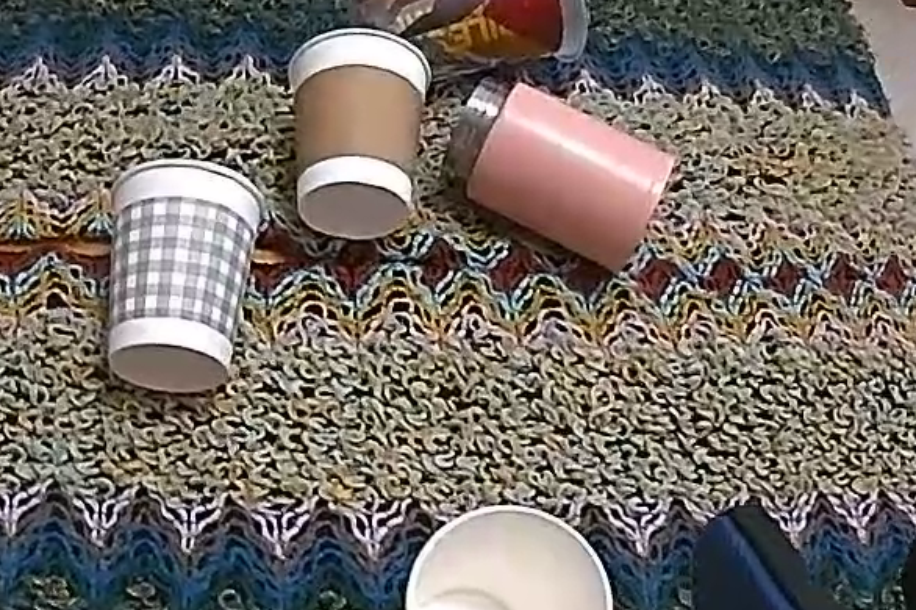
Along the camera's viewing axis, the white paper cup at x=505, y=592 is 32.0 centimeters out.
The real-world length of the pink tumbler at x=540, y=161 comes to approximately 10.4 centimeters.
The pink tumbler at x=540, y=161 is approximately 6.2 centimeters in width.
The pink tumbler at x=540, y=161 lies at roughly 44.3 centimeters from the camera.
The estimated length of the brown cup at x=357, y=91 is 10.1 centimeters.
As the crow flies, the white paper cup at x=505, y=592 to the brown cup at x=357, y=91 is 23.7 centimeters.
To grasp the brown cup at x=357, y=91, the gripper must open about 5.7 centimeters.
